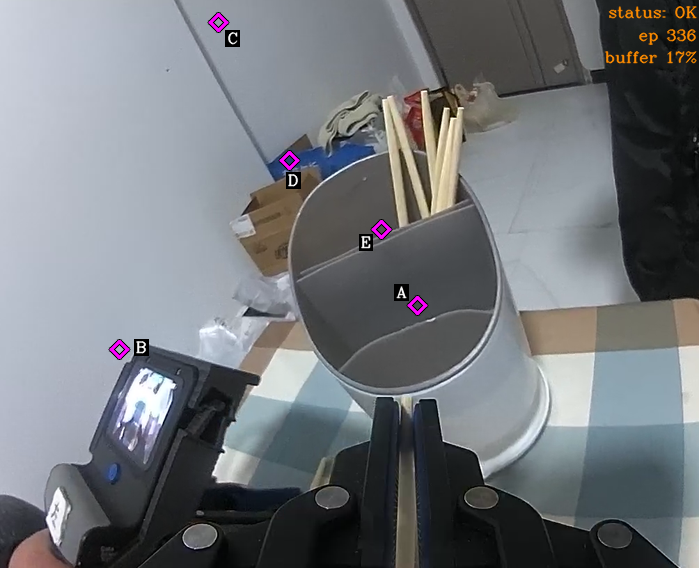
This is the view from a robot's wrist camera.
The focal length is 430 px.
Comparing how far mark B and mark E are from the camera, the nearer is mark E.
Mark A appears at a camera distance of 25 cm.
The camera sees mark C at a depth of 126 cm.
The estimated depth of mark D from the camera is 140 cm.
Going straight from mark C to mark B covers 111 cm.
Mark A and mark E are 5 cm apart.
